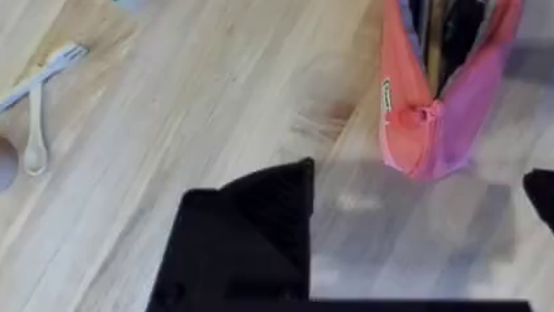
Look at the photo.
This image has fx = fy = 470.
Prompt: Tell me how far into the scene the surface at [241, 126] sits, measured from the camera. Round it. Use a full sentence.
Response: The camera is separated from the surface at [241, 126] by 46 centimeters.

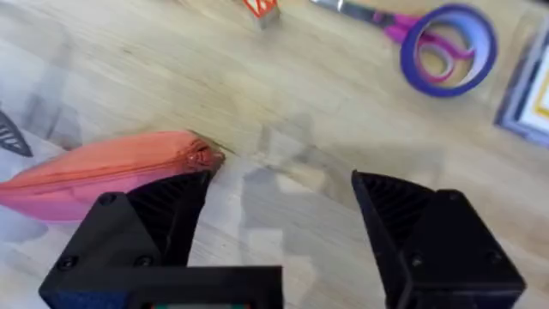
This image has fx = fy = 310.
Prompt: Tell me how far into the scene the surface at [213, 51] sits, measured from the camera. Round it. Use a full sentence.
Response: The camera is separated from the surface at [213, 51] by 39 centimeters.

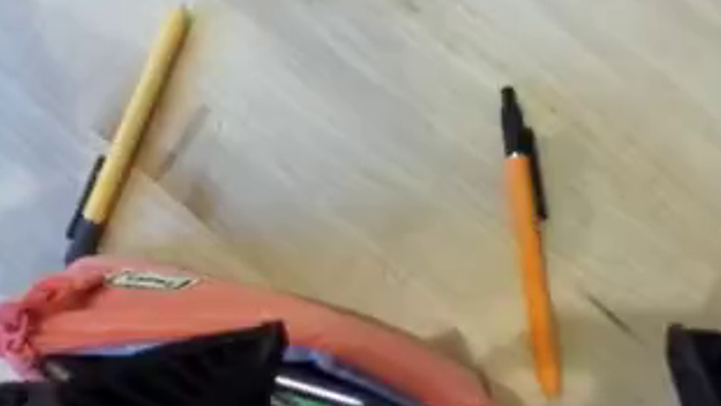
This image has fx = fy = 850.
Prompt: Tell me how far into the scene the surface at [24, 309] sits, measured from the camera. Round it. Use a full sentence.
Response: The camera is separated from the surface at [24, 309] by 34 centimeters.

